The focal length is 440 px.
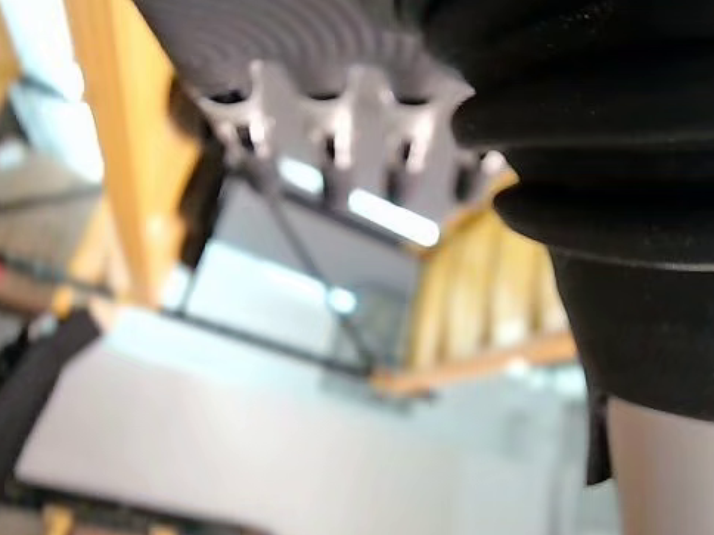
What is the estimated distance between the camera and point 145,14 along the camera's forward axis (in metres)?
0.088

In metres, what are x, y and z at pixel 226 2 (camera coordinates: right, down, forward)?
(-0.023, -0.047, 0.082)

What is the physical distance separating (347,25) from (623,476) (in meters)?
0.091

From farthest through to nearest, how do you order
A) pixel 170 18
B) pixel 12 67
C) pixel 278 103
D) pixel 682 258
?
pixel 12 67
pixel 278 103
pixel 170 18
pixel 682 258

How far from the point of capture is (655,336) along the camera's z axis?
0.060 meters

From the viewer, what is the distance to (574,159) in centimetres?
6.2

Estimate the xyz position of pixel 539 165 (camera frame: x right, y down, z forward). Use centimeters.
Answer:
(2.7, -1.5, 6.7)

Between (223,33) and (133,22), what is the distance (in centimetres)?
34.1

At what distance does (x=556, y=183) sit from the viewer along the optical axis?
6.6 cm

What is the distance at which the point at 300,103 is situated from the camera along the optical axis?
11.7 cm

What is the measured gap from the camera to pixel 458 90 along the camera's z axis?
115 millimetres

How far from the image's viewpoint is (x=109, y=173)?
53.6 cm

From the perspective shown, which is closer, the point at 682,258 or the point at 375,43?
the point at 682,258

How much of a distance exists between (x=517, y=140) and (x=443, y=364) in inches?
45.90

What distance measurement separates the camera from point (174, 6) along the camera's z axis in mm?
84

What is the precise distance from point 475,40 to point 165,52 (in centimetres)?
7.0

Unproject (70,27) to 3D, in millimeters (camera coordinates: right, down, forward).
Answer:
(-232, -195, 370)

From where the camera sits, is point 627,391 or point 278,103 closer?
point 627,391

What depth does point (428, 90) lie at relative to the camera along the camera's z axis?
116 mm

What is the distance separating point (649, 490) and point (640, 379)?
0.061ft

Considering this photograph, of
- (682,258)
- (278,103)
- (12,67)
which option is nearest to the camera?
(682,258)

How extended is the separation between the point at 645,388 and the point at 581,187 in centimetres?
2.9

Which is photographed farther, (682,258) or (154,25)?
(154,25)
